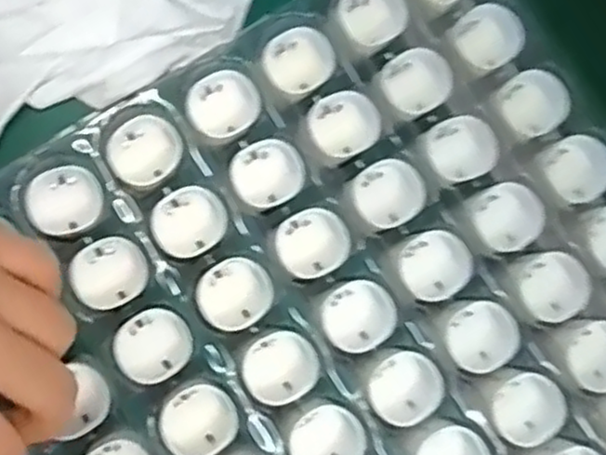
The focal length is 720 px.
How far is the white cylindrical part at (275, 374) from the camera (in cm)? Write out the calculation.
Edge pixels: (240, 369), (321, 369)
True size ≈ 3.5 cm
Size in pixels = 321 − 240 = 81 px
Distance = focal length × true size / size in pixels = 720 × 3.5 / 81 = 31.1 cm
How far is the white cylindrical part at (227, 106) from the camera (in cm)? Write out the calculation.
Edge pixels: (192, 125), (253, 83)
True size ≈ 3.3 cm
Size in pixels = √((253 − 192)² + (125 − 83)²) = 74 px
Distance = focal length × true size / size in pixels = 720 × 3.3 / 74 = 32.1 cm
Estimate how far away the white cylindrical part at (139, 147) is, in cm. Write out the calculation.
Edge pixels: (104, 152), (183, 152)
True size ≈ 3.5 cm
Size in pixels = 183 − 104 = 79 px
Distance = focal length × true size / size in pixels = 720 × 3.5 / 79 = 31.9 cm
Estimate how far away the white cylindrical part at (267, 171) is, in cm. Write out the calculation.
Edge pixels: (229, 175), (305, 175)
True size ≈ 3.4 cm
Size in pixels = 305 − 229 = 76 px
Distance = focal length × true size / size in pixels = 720 × 3.4 / 76 = 32.2 cm
